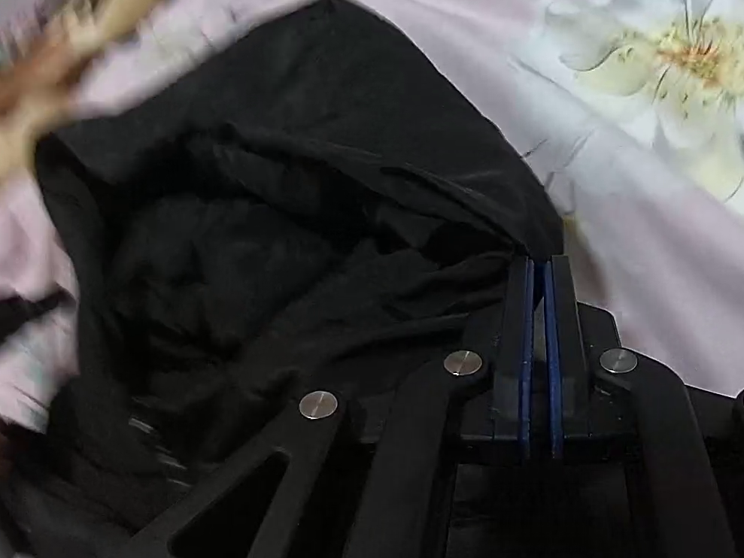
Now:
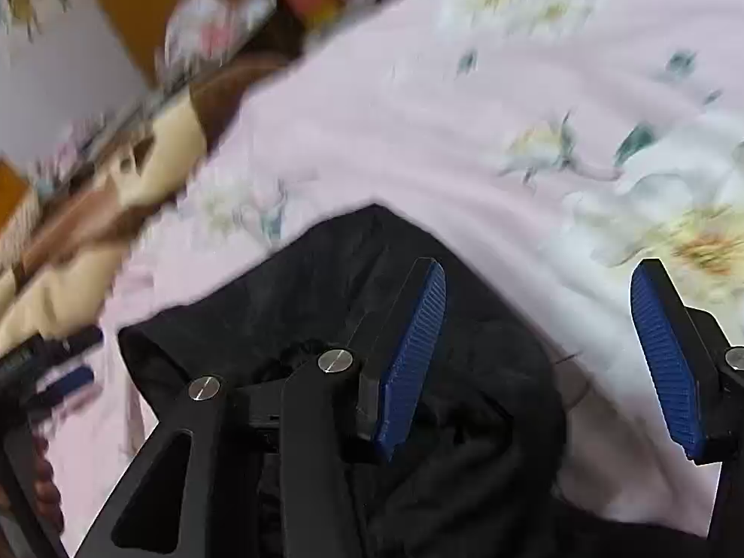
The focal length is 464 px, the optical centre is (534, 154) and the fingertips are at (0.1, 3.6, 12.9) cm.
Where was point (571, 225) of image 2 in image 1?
[541, 30]
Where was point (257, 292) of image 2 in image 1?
[182, 92]
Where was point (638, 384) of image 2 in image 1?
[605, 183]
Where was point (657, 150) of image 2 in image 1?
out of view
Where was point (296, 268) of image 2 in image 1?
[228, 64]
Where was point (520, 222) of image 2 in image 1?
[485, 28]
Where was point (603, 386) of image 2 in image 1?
[564, 180]
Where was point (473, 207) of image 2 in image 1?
[434, 10]
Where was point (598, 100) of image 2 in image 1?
out of view
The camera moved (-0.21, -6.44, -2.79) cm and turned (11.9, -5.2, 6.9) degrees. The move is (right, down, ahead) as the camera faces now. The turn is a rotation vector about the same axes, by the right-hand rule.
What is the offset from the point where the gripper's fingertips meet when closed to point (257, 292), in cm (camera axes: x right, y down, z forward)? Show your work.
In image 1: (182, 92)
Lens distortion: too large to triangulate
Depth ≈ 28.6 cm
Right of the camera ≈ -20.3 cm
Down from the camera ≈ 10.2 cm
From the fingertips = (right, down, depth) - fingertips = (-20.3, 10.2, 28.6) - (0.1, 3.6, 12.9) = (-20.4, 6.6, 15.7) cm
Between the fingers? no
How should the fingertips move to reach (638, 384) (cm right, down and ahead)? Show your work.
In image 1: (605, 183)
Lens distortion: too large to triangulate
Depth ≈ 19.4 cm
Right of the camera ≈ 4.9 cm
Down from the camera ≈ 10.8 cm
From the fingertips = (right, down, depth) - fingertips = (4.9, 10.8, 19.4) - (0.1, 3.6, 12.9) = (4.8, 7.2, 6.5) cm
Between the fingers? no
